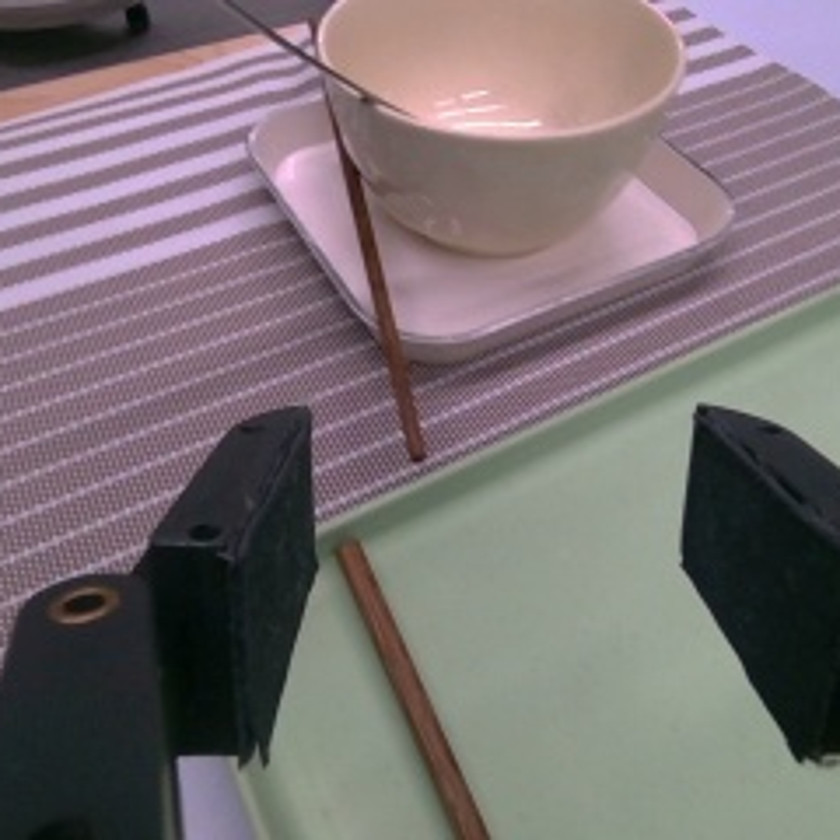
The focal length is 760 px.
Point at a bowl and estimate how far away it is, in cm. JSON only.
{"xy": [533, 82], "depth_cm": 29.9}
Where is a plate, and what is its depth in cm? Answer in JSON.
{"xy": [470, 302], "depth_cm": 26.5}
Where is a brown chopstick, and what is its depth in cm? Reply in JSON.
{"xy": [456, 799], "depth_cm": 16.4}
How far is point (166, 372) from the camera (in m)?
0.245
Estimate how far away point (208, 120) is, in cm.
33.7
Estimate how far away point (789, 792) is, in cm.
16.9
